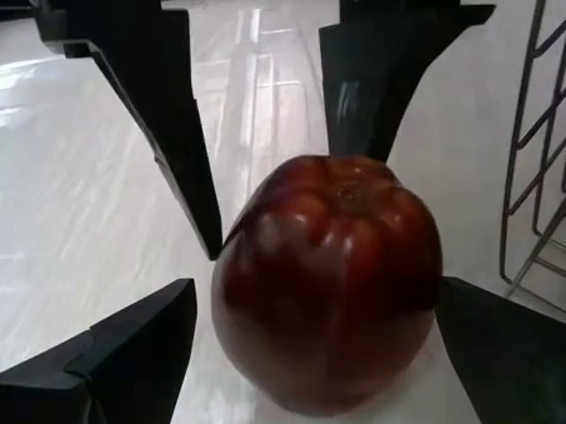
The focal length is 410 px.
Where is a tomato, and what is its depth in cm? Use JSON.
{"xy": [330, 287], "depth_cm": 9.5}
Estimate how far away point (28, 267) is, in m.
0.20
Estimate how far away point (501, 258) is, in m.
0.17
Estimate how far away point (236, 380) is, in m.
0.15
